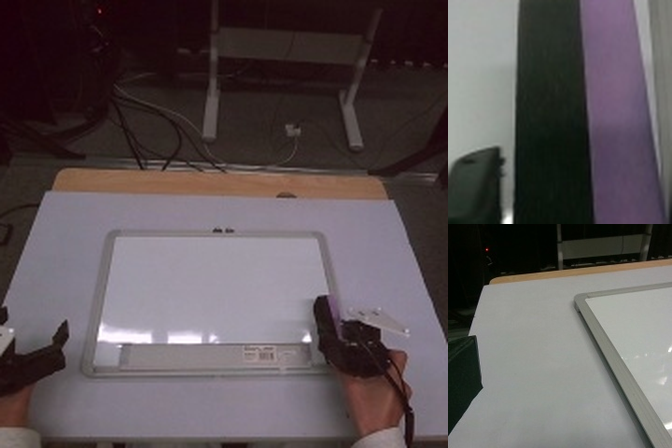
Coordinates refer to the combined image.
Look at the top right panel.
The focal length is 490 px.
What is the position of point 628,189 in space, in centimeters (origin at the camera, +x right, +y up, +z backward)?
(1.1, -1.3, -8.2)

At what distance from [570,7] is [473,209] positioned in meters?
0.058

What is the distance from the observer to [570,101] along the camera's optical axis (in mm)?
90

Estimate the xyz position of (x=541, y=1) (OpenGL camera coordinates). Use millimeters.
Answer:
(-5, 26, -120)

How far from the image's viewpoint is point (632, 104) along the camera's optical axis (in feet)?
0.313

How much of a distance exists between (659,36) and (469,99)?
0.074m

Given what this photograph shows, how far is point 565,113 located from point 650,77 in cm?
9.2

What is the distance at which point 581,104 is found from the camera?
0.090m

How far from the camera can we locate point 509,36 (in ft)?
0.631

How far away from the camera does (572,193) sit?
0.269 feet

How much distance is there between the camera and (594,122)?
8.9 cm

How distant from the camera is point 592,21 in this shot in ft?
0.350

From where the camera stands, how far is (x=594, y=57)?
0.312ft

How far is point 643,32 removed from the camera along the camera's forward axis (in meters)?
0.189

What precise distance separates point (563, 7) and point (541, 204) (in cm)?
5.4

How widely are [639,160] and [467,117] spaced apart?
0.323 ft

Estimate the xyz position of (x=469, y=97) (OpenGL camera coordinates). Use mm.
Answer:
(-33, 5, -176)
